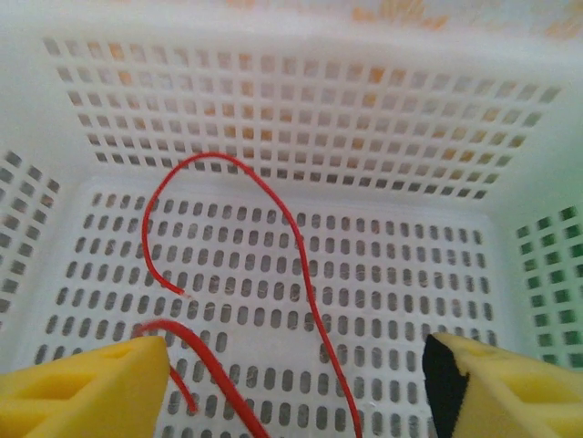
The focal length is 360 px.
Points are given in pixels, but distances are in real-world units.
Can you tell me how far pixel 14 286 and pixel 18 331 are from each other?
0.079 feet

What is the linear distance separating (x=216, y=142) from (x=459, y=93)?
0.134m

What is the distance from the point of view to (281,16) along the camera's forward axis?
0.529ft

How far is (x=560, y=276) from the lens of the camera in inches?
7.24

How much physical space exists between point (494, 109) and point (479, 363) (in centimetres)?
15.2

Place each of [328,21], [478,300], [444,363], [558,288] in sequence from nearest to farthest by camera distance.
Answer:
1. [444,363]
2. [328,21]
3. [558,288]
4. [478,300]

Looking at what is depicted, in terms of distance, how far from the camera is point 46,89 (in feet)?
0.612

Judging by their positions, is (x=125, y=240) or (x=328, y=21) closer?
(x=328, y=21)

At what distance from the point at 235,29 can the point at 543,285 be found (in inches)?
8.05

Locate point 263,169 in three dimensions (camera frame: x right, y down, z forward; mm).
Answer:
(-15, -32, 229)

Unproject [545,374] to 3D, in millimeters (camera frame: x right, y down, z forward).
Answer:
(50, 30, 69)

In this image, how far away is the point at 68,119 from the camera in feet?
0.665

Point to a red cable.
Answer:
(301, 251)

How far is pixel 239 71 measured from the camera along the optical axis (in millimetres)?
176

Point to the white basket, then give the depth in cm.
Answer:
(274, 100), 18.8 cm

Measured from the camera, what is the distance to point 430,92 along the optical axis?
17.6cm

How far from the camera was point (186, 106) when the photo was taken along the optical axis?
0.195 metres

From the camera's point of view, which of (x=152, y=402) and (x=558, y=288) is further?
(x=558, y=288)

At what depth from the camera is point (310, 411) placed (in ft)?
0.597
